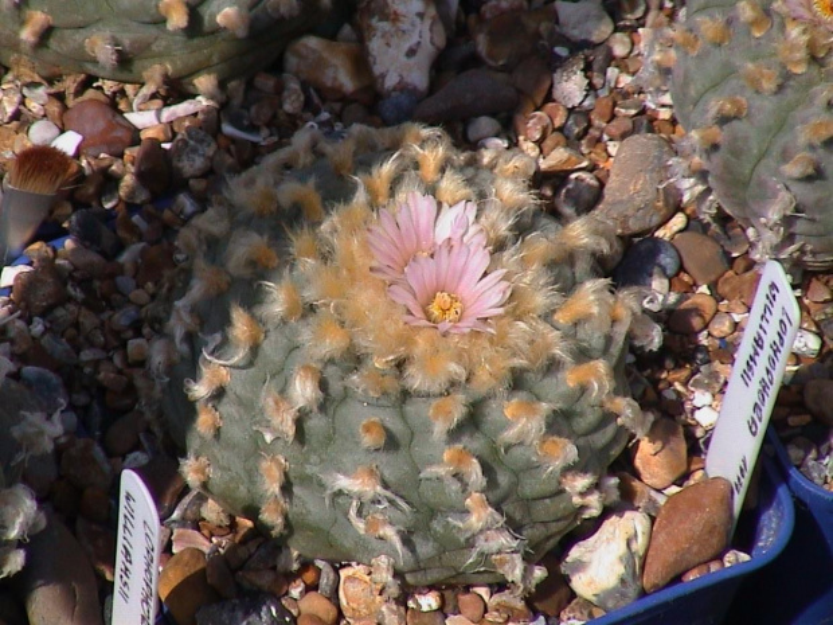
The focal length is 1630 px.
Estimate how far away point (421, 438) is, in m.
0.358
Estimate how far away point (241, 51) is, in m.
0.460
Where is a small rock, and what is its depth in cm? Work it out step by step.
Position in the image: (688, 531)
Edge pixels: (645, 590), (727, 480)
Apparent span = √((727 − 645)² + (590 − 480)²) = 137 px
Real span ≈ 3.3 cm
Depth = focal length × real span ÷ apparent span = 1630 × 3.3 ÷ 137 = 39.3 cm
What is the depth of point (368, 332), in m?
0.352
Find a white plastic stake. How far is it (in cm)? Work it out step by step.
Position in the image: (754, 382)
Edge pixels: (735, 519), (781, 266)
Apparent span = √((781 − 735)² + (519 − 266)²) = 257 px
Real span ≈ 5.9 cm
Depth = focal length × real span ÷ apparent span = 1630 × 5.9 ÷ 257 = 37.4 cm
